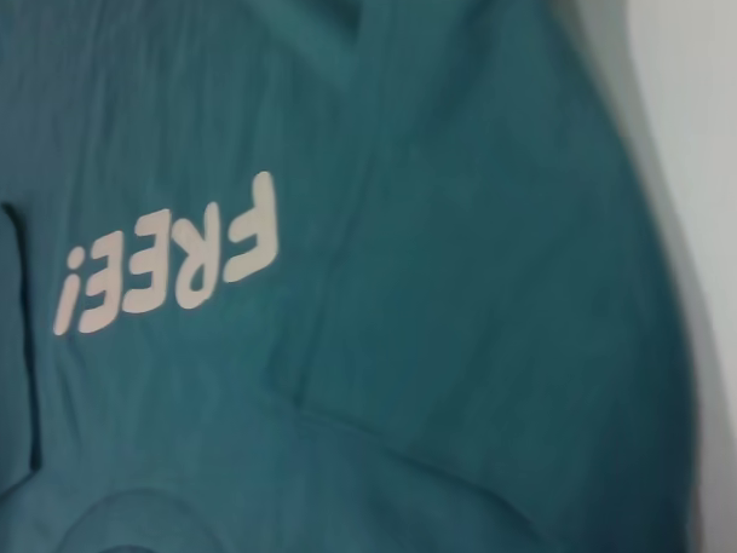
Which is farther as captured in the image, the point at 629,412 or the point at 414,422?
the point at 414,422

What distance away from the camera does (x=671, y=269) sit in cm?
21.1

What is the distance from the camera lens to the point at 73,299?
1.370 feet

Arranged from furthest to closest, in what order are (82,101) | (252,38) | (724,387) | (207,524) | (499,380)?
(82,101) > (252,38) > (207,524) > (499,380) > (724,387)

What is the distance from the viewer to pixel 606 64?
23.9 centimetres

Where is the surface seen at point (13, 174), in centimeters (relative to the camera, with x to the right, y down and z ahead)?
(-24.4, -7.0, 51.0)

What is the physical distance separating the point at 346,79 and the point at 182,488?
0.617 ft

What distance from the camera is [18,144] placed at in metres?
0.516

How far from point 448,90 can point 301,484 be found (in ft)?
0.505

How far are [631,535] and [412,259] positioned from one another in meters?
0.115

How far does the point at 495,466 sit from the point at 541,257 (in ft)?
0.217

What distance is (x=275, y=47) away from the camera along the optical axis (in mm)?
351

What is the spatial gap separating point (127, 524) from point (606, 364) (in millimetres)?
234

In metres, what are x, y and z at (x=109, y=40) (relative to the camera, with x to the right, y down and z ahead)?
(-0.163, -0.149, 0.466)

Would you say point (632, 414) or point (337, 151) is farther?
point (337, 151)

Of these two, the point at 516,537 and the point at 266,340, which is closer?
the point at 516,537

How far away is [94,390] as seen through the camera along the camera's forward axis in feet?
1.249

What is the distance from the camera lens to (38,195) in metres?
0.479

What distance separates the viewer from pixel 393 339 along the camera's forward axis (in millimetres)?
261

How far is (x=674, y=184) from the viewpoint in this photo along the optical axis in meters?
0.216

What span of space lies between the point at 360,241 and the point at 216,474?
0.378 feet

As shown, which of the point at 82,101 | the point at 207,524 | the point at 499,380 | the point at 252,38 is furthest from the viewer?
the point at 82,101

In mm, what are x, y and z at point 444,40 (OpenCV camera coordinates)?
(27, -83, 260)
